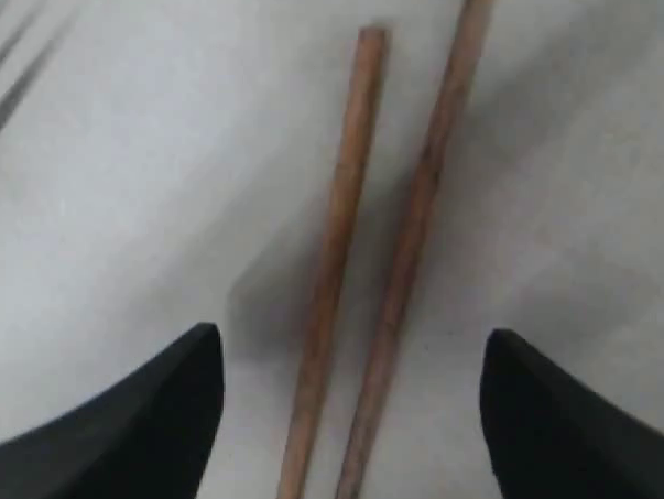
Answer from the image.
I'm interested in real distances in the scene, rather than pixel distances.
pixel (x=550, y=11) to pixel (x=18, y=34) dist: 10.4 centimetres
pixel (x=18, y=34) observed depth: 10.8 centimetres
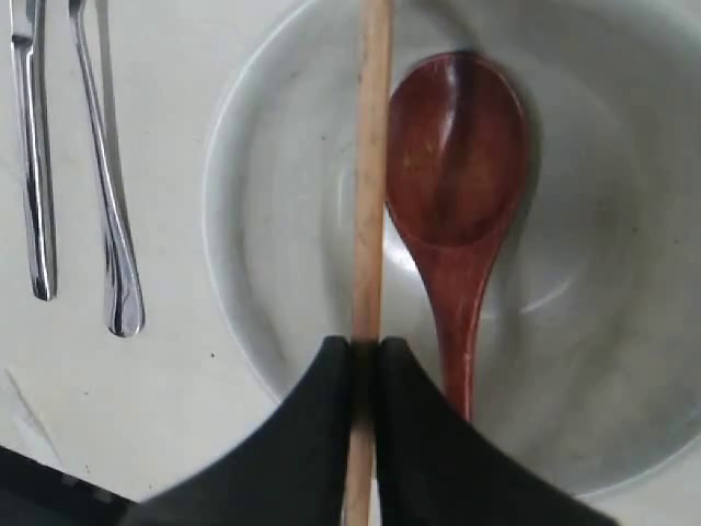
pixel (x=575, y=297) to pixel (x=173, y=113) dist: 14.8 centimetres
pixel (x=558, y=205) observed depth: 15.2 centimetres
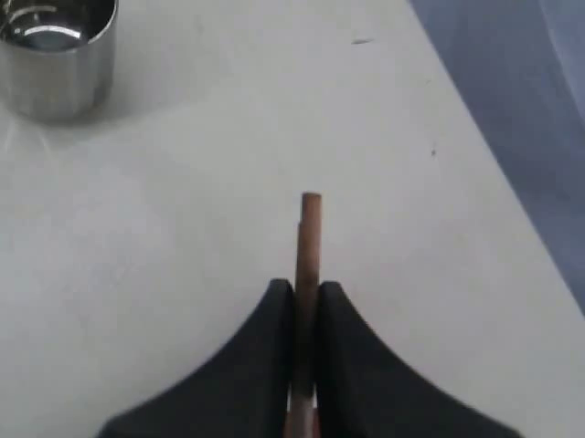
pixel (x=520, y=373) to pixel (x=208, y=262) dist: 26.4 centimetres
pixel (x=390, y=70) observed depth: 38.7 centimetres
